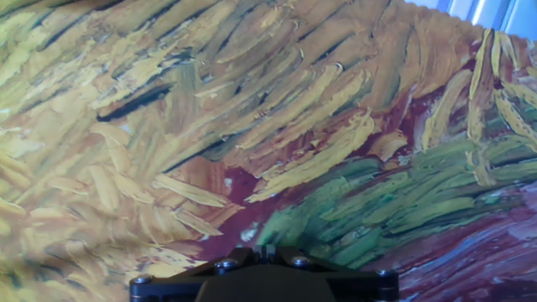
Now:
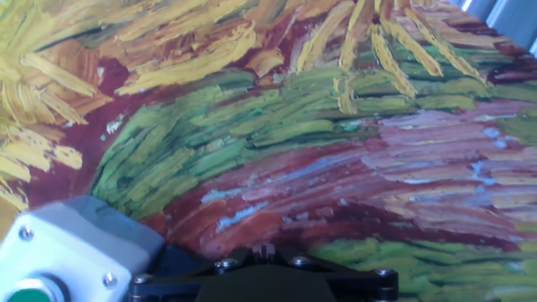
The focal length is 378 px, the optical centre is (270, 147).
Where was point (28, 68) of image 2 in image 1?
[160, 189]
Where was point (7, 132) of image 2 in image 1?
[147, 255]
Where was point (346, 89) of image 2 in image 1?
[481, 160]
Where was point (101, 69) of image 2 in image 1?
[229, 179]
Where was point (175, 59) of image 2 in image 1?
[299, 159]
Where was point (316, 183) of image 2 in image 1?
[465, 263]
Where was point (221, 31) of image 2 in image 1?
[337, 123]
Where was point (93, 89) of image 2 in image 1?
[223, 199]
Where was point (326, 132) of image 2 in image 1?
[467, 209]
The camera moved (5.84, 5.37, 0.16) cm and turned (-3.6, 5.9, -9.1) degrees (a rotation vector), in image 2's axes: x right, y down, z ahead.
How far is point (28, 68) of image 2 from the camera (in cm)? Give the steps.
Match in image 1: (160, 189)
Lens distortion: small
With the camera's turn undone = (160, 189) rotated by (3.6, -5.9, 9.1) degrees = (113, 145)
Disparity in x = 113 − 28 = 85 px
Pixels from centre = 113 − 270 = -157 px
Depth = (focal length × move right − pixels from centre × move ahead) / disparity = (378 × 5.84 − (-157) × 0.16) / 85 = (2207.52 − (-25.12)) / 85 = 2232.64 / 85 = 26.3 cm
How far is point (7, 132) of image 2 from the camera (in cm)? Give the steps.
Match in image 1: (147, 255)
Lens distortion: small
With the camera's turn undone = (147, 255) rotated by (3.6, -5.9, 9.1) degrees = (90, 209)
Disparity in x = 90 − 7 = 83 px
Pixels from centre = 90 − 270 = -180 px
Depth = (focal length × move right − pixels from centre × move ahead) / disparity = (378 × 5.84 − (-180) × 0.16) / 83 = (2207.52 − (-28.8)) / 83 = 2236.32 / 83 = 26.9 cm
